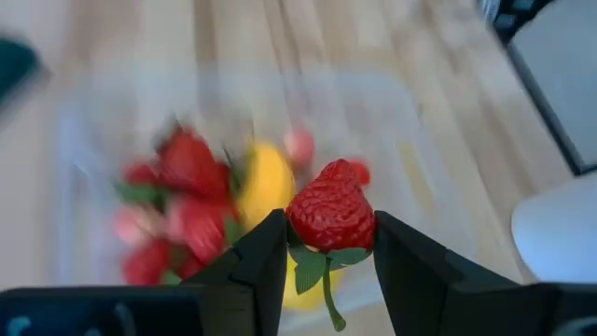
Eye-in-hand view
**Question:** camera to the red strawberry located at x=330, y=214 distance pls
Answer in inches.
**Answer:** 3.9 inches.

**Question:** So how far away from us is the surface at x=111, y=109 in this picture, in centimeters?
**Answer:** 23.1 centimeters.

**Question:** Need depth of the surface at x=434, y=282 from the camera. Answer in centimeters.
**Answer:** 6.3 centimeters.

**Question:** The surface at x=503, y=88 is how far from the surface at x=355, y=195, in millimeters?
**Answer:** 390 millimeters.

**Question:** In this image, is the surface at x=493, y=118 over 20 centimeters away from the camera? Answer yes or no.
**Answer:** Yes.

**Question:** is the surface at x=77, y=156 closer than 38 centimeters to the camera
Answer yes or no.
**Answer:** Yes.

